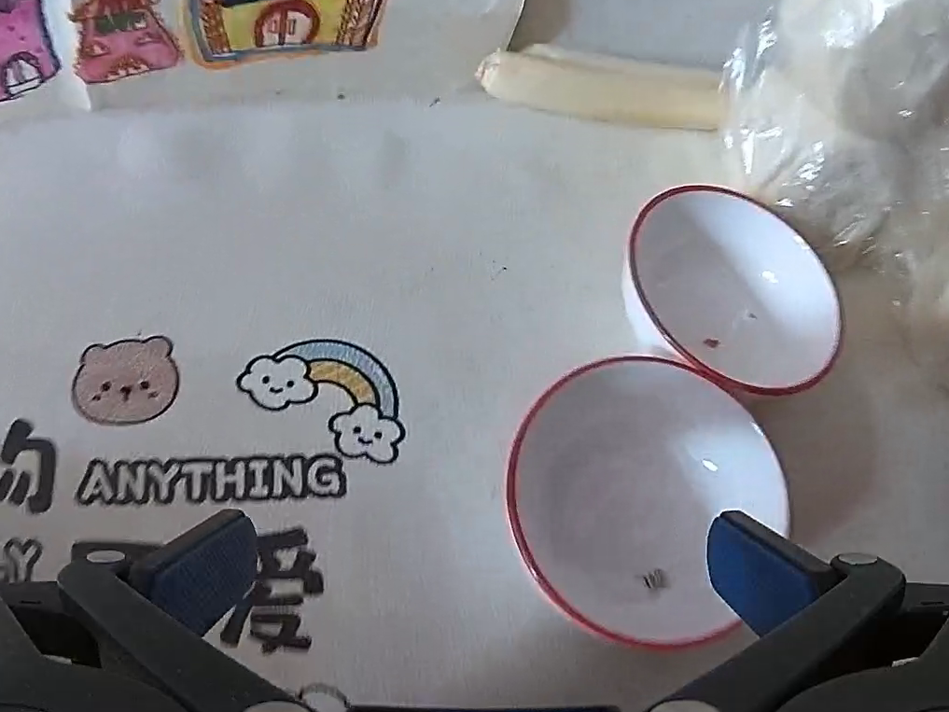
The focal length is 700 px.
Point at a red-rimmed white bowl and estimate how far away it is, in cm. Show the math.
Pixel: (626, 459)
Edge pixels: (575, 620), (709, 379)
Apparent size = sqrt((709 - 575)**2 + (620 - 379)**2) = 276 px
Actual size ~ 8.7 cm
Distance = focal length * actual size / apparent size = 700 * 8.7 / 276 = 22.1 cm
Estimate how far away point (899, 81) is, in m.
0.208
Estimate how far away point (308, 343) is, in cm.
23.5
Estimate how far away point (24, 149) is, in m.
0.250
